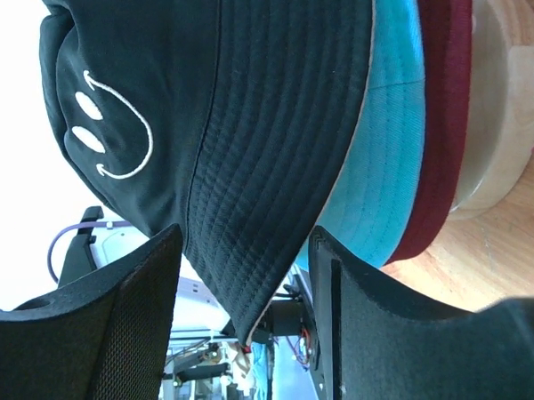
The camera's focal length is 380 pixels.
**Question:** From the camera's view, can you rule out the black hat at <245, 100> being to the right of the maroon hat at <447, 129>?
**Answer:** yes

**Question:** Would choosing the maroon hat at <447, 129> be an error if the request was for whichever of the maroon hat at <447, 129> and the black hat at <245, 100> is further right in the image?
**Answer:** no

